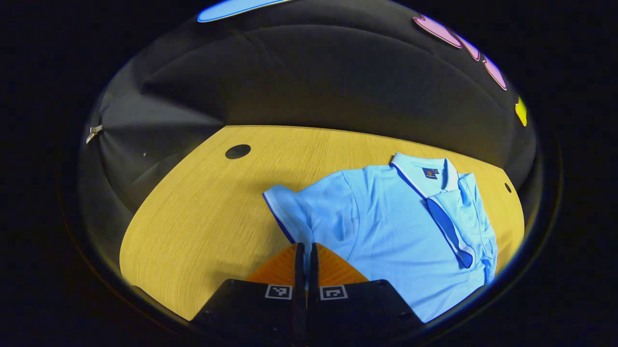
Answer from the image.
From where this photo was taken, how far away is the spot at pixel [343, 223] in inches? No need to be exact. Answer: Estimated at 7in.
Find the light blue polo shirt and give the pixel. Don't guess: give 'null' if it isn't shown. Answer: [396, 226]
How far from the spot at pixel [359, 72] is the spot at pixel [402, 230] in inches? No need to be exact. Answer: Somewhere around 11in.
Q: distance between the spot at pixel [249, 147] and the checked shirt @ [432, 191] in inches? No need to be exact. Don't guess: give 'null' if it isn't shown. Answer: null
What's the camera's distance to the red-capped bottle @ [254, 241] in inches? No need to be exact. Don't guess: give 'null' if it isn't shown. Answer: null
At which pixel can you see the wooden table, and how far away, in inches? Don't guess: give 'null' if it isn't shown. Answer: [203, 207], 7in
